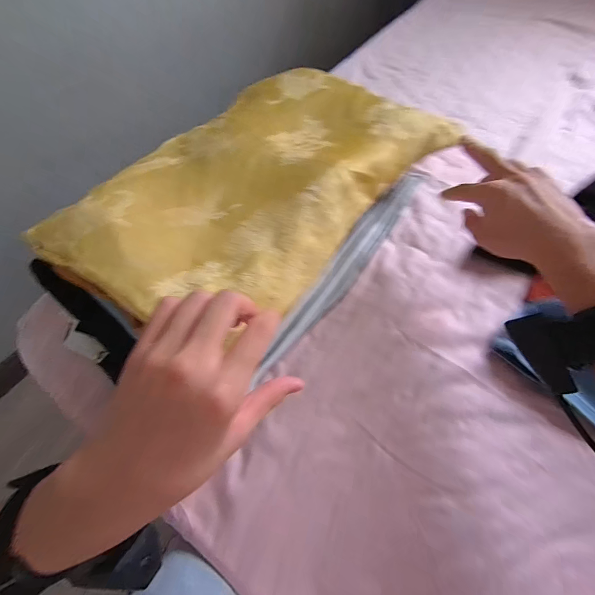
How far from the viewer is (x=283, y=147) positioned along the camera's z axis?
0.370 m

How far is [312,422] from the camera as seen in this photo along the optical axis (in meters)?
0.311

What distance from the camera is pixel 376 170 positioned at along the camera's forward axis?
0.350 m

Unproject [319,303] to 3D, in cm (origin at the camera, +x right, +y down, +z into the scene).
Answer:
(2.8, 0.7, 36.9)

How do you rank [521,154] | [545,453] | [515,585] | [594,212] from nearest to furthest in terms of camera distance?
1. [515,585]
2. [545,453]
3. [594,212]
4. [521,154]

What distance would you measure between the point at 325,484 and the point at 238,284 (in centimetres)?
21.8

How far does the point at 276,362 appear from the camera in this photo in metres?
0.337

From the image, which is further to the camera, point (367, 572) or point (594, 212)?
point (594, 212)

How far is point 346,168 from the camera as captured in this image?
0.327 m

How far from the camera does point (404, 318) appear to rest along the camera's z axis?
371 mm

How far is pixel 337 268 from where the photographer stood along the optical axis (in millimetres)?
393

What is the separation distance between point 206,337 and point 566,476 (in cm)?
39.6

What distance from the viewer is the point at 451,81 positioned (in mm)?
658

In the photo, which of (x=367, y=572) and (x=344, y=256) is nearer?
(x=367, y=572)

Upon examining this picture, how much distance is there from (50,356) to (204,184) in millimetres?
274

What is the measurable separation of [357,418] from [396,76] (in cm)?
72.9

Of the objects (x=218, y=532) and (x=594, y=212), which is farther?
(x=594, y=212)

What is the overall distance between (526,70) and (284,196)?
800 mm

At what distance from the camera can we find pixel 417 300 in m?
0.385

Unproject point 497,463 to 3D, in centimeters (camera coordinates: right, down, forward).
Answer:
(21.3, 17.7, 30.5)

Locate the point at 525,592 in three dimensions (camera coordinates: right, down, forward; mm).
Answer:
(207, 267, 260)

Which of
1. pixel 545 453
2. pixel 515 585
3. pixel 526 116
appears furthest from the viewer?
pixel 526 116

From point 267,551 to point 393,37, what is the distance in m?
1.019
